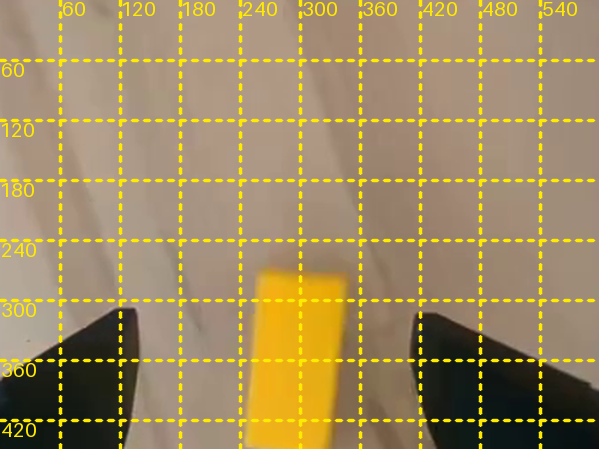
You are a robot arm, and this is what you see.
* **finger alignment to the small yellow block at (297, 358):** 1in right / 2in down.
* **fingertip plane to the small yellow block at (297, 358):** 3in.
